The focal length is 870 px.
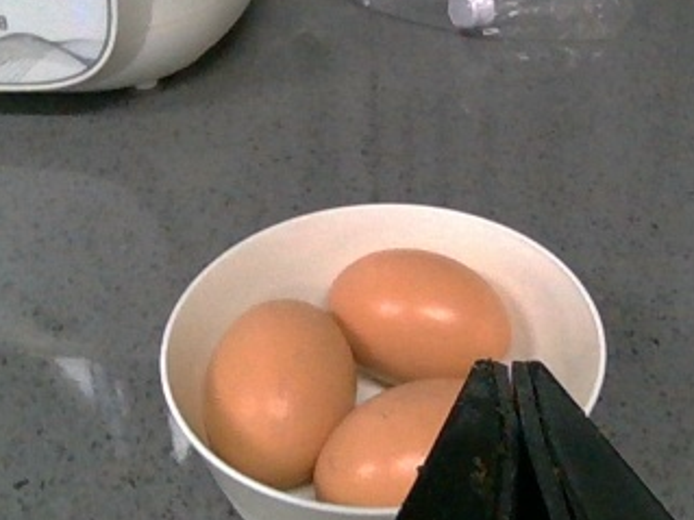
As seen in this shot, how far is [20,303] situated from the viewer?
1.074 ft

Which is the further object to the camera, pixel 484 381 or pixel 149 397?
pixel 149 397

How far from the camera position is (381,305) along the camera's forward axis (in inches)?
9.99

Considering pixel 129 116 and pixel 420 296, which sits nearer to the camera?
pixel 420 296

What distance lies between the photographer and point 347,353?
0.245 metres

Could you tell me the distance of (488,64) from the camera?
0.478 metres

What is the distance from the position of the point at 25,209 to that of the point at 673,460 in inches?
10.82

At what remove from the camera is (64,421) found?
0.280m

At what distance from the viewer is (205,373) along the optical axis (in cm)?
24.4

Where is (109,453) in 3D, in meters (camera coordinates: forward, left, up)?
(0.269, 0.070, -0.057)

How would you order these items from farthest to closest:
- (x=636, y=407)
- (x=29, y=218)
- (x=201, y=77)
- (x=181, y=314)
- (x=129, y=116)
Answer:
1. (x=201, y=77)
2. (x=129, y=116)
3. (x=29, y=218)
4. (x=636, y=407)
5. (x=181, y=314)

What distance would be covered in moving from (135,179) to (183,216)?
39 mm

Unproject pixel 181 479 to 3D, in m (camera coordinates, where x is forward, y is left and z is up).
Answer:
(0.259, 0.047, -0.063)

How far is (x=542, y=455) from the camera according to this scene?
82 millimetres

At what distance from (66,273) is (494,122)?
8.32 inches

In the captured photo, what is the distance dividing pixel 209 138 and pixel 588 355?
247mm

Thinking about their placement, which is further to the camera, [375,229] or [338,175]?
[338,175]

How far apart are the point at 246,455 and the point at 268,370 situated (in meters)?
0.022

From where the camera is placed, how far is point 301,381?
0.231 metres

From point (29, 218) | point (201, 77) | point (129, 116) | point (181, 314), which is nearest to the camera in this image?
point (181, 314)

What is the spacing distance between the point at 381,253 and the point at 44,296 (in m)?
0.137

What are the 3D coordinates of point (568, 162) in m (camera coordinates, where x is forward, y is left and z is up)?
(0.390, -0.102, 0.045)

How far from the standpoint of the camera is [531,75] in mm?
466
